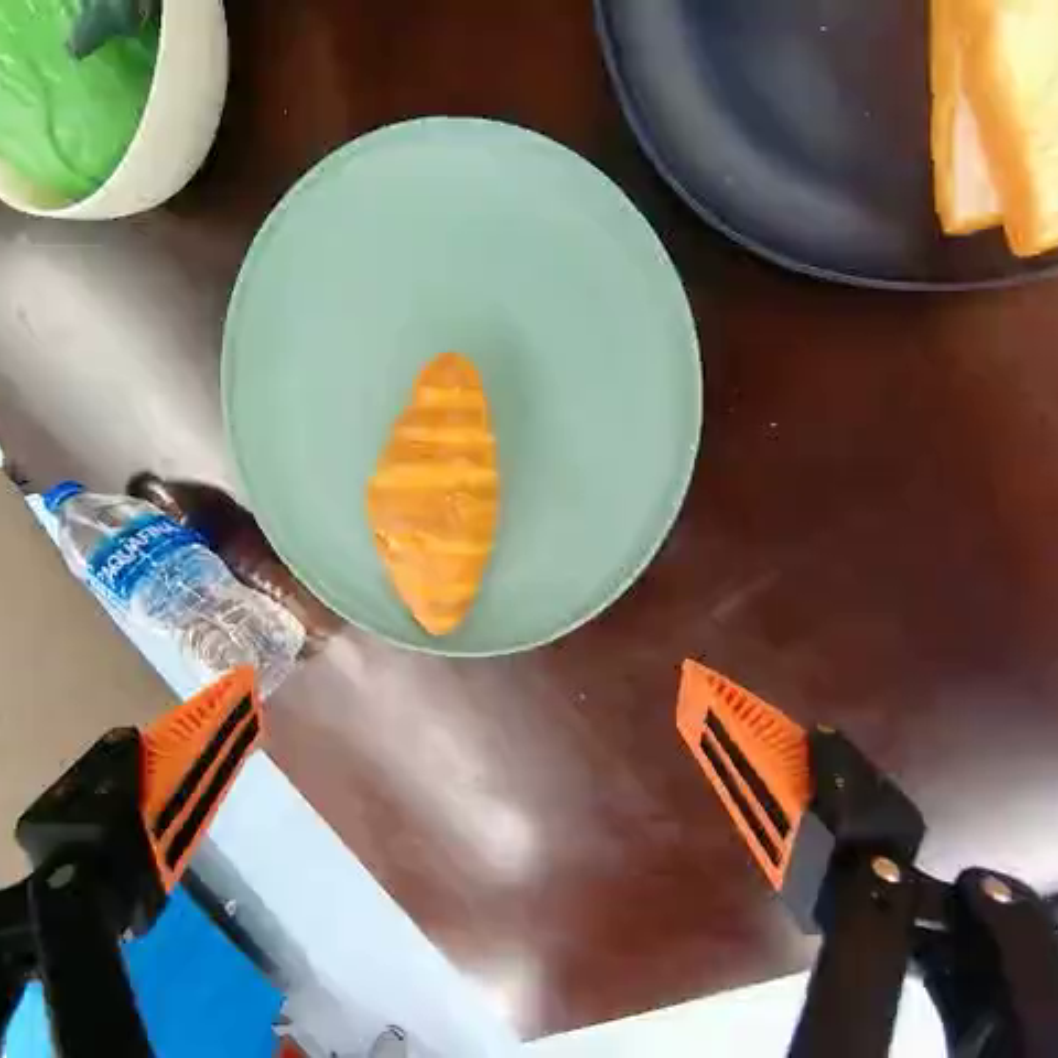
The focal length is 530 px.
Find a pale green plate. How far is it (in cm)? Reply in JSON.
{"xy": [602, 395], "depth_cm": 24.5}
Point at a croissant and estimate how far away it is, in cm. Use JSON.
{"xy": [439, 492], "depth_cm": 24.7}
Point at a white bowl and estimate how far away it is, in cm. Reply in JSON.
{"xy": [195, 113], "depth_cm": 24.7}
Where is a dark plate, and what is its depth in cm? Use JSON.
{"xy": [759, 201], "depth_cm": 19.9}
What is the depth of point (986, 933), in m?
0.091
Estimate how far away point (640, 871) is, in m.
0.320
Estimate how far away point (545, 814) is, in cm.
33.3
